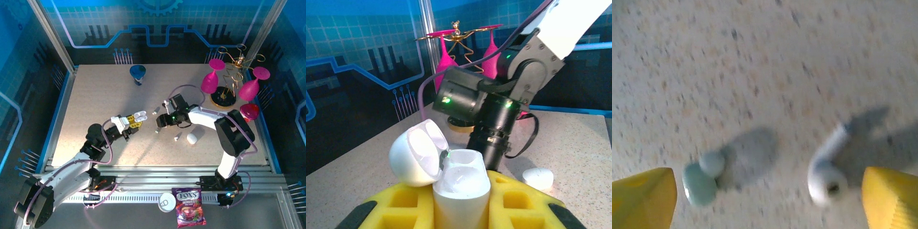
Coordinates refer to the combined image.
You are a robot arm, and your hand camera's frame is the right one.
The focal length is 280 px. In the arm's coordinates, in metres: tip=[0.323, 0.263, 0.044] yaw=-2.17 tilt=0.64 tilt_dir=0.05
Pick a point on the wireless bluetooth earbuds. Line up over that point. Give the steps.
Wireless bluetooth earbuds: pixel (827, 170)
Going straight down, the gripper lands at: (799, 158)
Gap right in the picture: about 0.013 m
Gap up in the picture: about -0.002 m
Picture right, in the arm's axes = (cos(yaw), sin(yaw)) = (cos(-2.17), sin(-2.17)) = (-0.564, -0.826)
Picture up, in the arm's axes = (-sin(yaw), cos(yaw)) = (0.826, -0.564)
Move = gap right * picture right + gap up * picture up = 0.013 * (-0.564, -0.826) + (-0.002) * (0.826, -0.564) = (-0.009, -0.010) m
New position = tip + move = (0.323, 0.263) + (-0.009, -0.010) = (0.314, 0.253) m
Distance to move = sqrt((-0.009)^2 + (-0.010)^2) = 0.013 m
Lined up before the move (within 0.02 m)? 0.013 < 0.02, so yes
